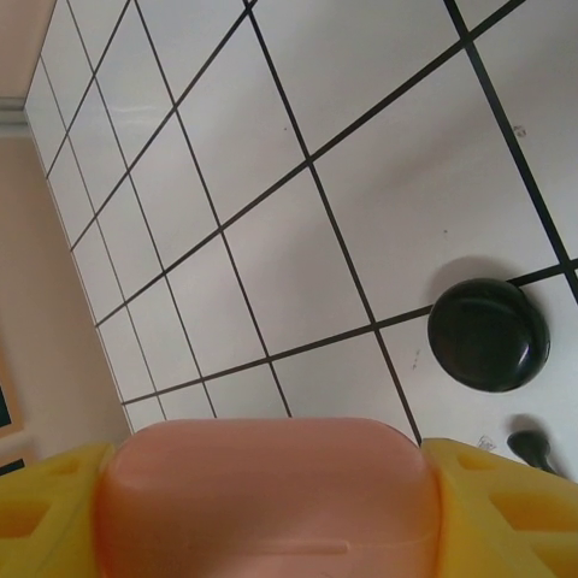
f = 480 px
Input: In this gripper camera view, is the round black case at (x=487, y=335) too wide to fit between fingers that open to 0.033 m? Answer yes or no.
Output: Yes.
Input: in the picture, is the round black case at (x=487, y=335) down or up relative to the black bud?
Output: Up.
Input: If you use the black bud as a reference, is the pale pink charging case at (x=263, y=482) on the left or the right in the photo?
Output: Left.
Input: Right or left? Which way must the round black case at (x=487, y=335) be moved for it to appear horizontally centred in the photo?
Output: Left.
Input: Would a robot that picked up the pale pink charging case at (x=263, y=482) and carried it to the black bud need to move it farther from the camera or closer to the camera?
Output: Farther.
Input: Direction in the image for moving the round black case at (x=487, y=335) to the pale pink charging case at (x=263, y=482)? Answer up or down.
Output: Down.
